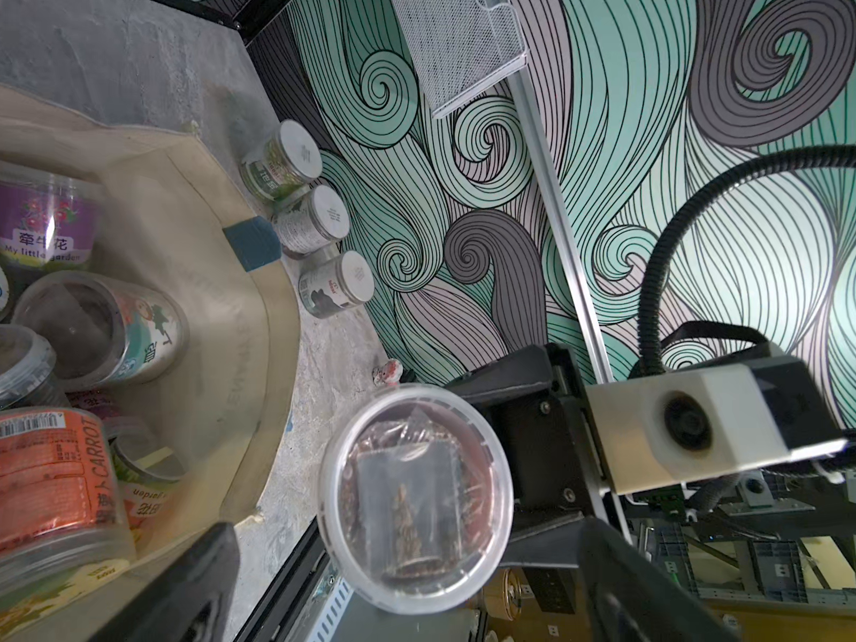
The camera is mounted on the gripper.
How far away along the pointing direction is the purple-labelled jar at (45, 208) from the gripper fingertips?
20.4 cm

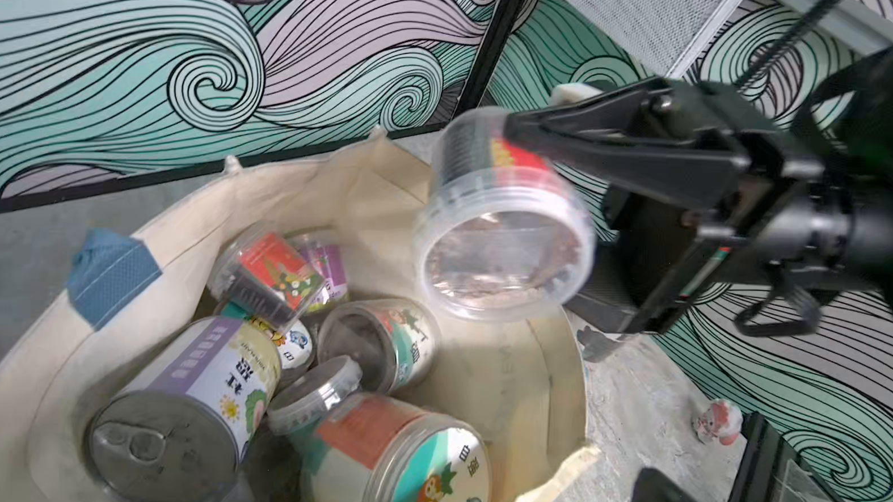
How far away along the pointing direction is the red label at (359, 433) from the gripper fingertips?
9.8 cm

